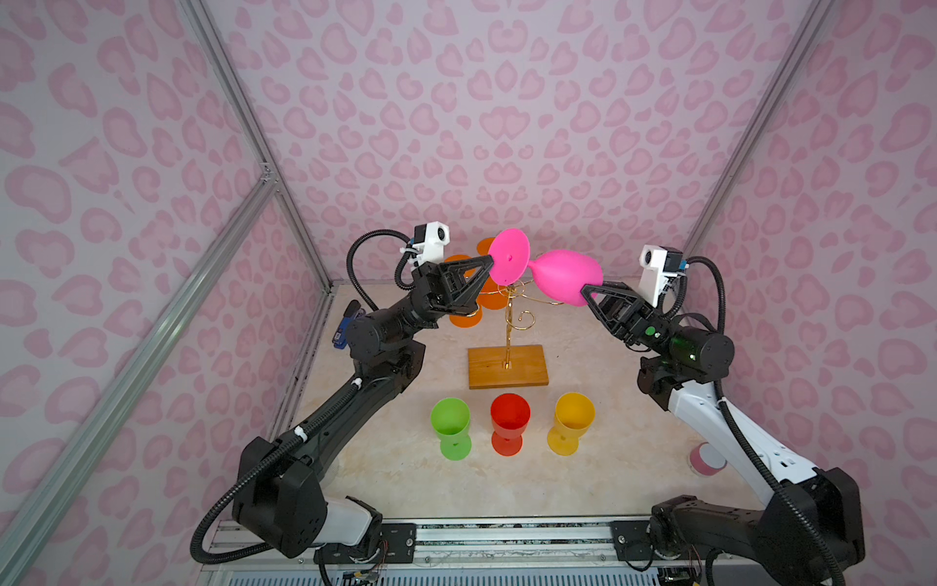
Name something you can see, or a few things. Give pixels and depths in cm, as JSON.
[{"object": "yellow plastic wine glass", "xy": [574, 412], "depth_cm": 80.9}, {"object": "green plastic wine glass", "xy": [450, 418], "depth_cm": 81.2}, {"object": "wooden rack base", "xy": [528, 363], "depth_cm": 100.4}, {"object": "red plastic wine glass", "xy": [511, 413], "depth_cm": 78.3}, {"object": "aluminium diagonal frame bar", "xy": [262, 184], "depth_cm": 90.0}]
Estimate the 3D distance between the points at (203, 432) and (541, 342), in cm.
82.2
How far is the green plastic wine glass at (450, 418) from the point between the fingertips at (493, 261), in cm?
44.6
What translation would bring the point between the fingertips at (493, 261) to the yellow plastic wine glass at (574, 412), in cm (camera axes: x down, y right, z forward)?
29.1, 19.0, 31.2
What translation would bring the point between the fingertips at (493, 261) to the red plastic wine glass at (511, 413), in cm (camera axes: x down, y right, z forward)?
28.5, 4.8, 28.5
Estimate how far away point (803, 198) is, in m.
0.79
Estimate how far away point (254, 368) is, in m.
0.91
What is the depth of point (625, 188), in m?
1.02
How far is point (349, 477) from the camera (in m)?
0.84
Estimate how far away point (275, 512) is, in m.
0.43
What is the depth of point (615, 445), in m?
0.88
